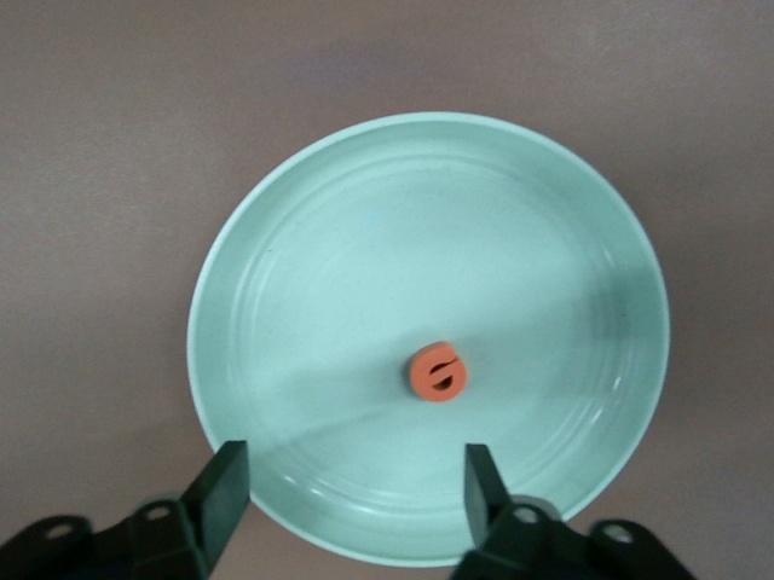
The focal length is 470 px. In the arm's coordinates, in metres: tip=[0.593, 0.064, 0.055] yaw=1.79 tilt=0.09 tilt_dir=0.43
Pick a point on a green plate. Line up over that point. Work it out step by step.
Green plate: at (415, 230)
Spot straight below the gripper: (363, 396)
Gap right in the image ~ 0.024 m
Gap up in the image ~ 0.077 m
Image right, in the arm's axes = (cos(yaw), sin(yaw)) = (cos(1.79), sin(1.79)) = (-0.217, 0.976)
Image up, in the arm's axes = (-sin(yaw), cos(yaw)) = (-0.976, -0.217)
Move = gap right * image right + gap up * image up = 0.024 * (-0.217, 0.976) + 0.077 * (-0.976, -0.217) = (-0.080, 0.007) m
Target = tip + move = (0.593, 0.064) + (-0.080, 0.007) = (0.513, 0.071) m
Distance to move = sqrt((-0.080)**2 + 0.007**2) = 0.080 m
Lined up to begin with (within 0.02 m)? 0.080 >= 0.02, so no
